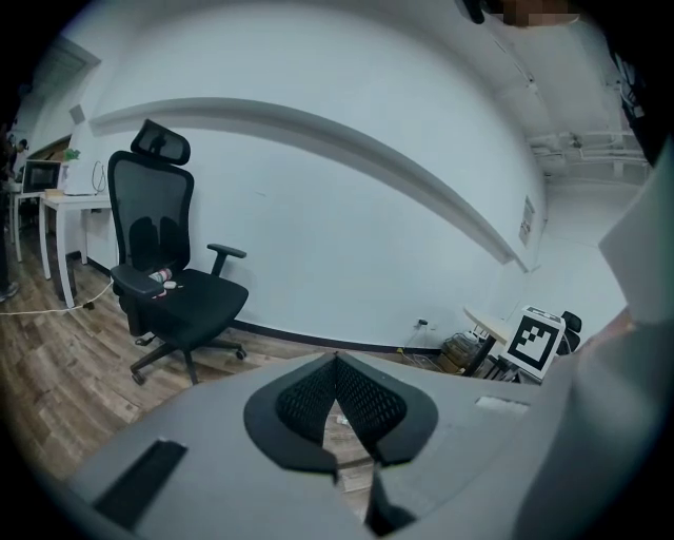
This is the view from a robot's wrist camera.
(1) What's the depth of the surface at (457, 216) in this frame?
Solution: Around 1.144m
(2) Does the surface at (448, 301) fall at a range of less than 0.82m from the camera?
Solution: No
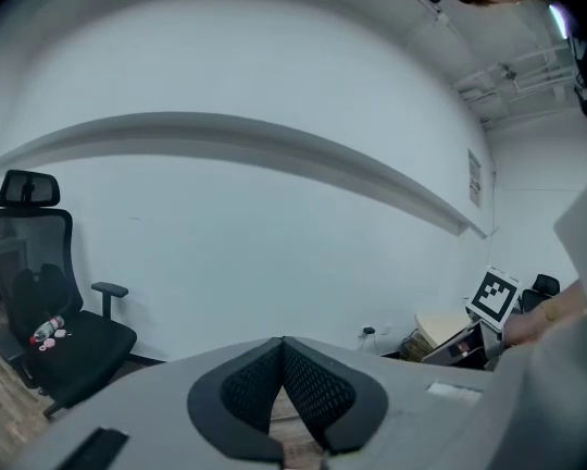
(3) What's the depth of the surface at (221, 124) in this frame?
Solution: Around 0.676m
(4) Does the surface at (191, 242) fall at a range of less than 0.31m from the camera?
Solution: No
